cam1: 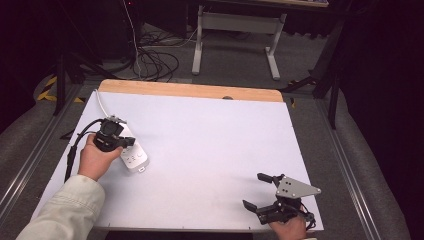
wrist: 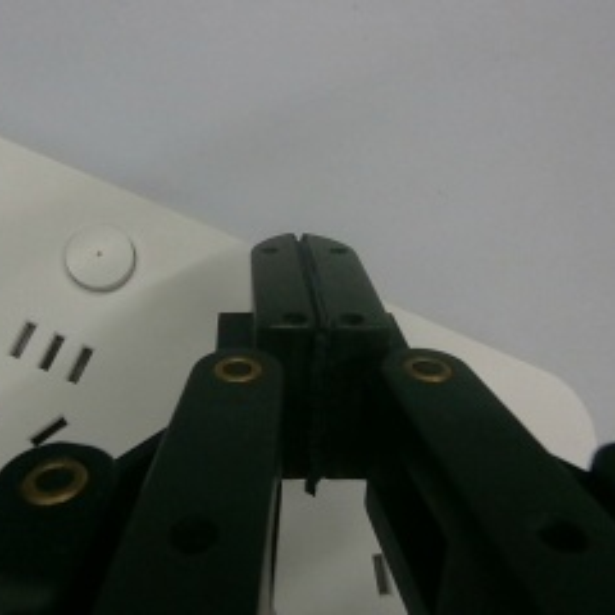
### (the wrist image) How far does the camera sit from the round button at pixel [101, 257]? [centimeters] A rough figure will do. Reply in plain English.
The round button at pixel [101, 257] sits about 12 centimetres away.

